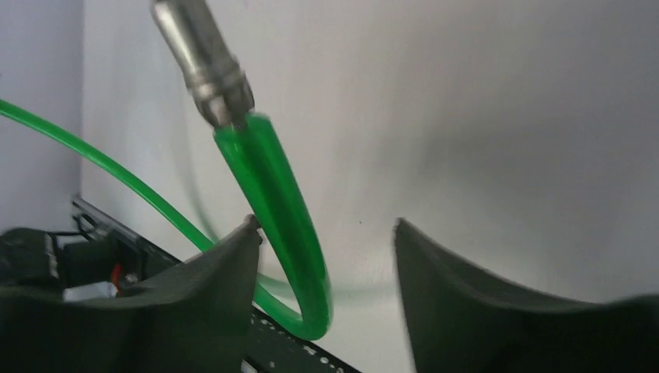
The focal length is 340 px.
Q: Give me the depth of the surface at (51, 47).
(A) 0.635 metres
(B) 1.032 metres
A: (A) 0.635 metres
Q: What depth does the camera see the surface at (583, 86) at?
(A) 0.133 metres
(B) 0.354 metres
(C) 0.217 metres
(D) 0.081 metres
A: (A) 0.133 metres
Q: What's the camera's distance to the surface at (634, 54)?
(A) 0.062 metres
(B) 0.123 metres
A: (B) 0.123 metres
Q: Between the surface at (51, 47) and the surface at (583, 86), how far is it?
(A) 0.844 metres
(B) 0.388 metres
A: (A) 0.844 metres
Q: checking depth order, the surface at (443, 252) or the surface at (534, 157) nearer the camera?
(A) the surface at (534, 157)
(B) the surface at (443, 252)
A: (B) the surface at (443, 252)
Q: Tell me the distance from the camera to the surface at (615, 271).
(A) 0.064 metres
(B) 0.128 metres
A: (B) 0.128 metres
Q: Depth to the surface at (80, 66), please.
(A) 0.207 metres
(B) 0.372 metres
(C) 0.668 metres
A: (C) 0.668 metres
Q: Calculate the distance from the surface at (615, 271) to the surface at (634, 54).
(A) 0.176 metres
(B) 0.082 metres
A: (B) 0.082 metres
